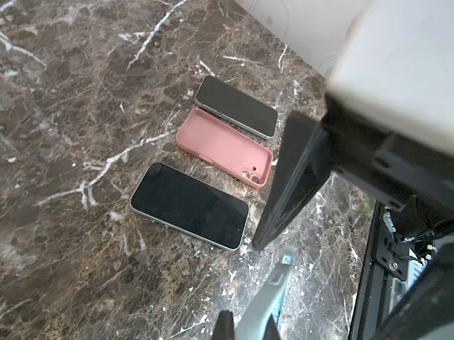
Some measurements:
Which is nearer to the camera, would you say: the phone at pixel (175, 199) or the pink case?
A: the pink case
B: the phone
B
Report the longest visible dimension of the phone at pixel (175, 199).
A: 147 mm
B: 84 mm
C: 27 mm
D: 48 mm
A
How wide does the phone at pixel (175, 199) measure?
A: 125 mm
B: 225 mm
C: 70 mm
C
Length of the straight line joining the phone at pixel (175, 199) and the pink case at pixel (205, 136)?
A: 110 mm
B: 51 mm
A
